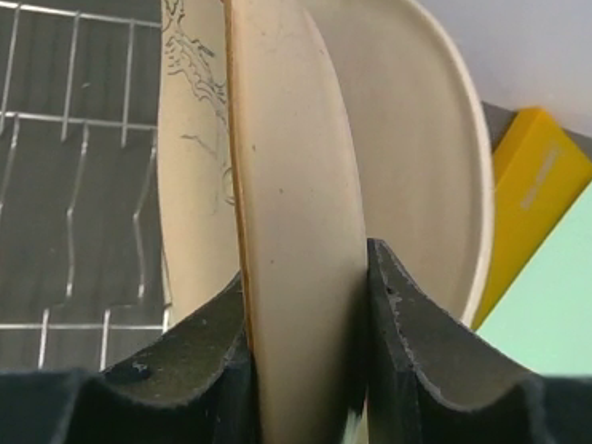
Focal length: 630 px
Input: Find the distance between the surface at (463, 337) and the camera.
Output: 89 millimetres.
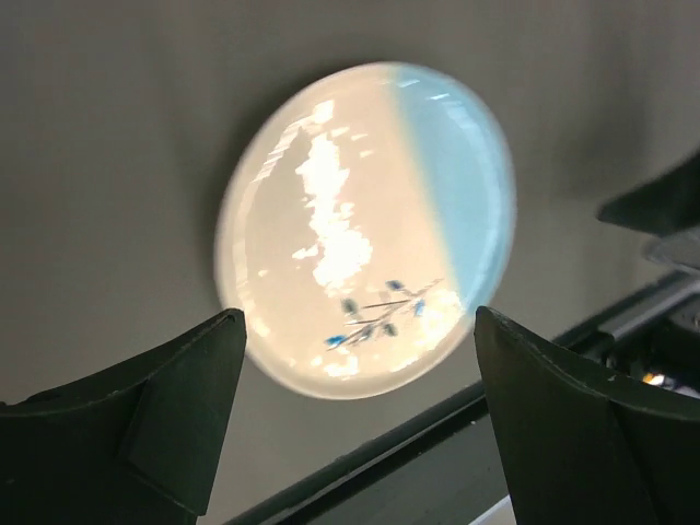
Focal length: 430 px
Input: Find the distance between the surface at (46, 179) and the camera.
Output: 179 millimetres.
